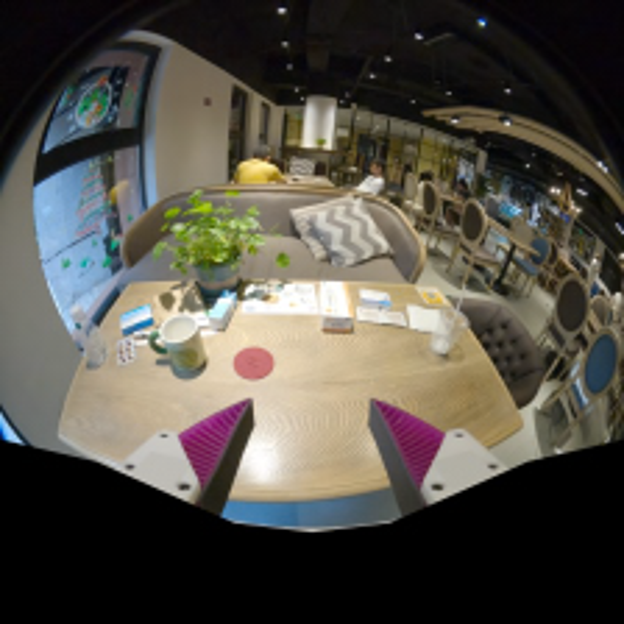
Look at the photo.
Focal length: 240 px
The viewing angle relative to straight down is 51 deg.
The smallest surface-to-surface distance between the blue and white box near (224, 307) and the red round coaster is 8.7 centimetres.
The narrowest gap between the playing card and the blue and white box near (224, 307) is 21.4 centimetres.
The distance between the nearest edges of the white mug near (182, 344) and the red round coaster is 6.1 centimetres.
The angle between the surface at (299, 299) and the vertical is 88 deg.
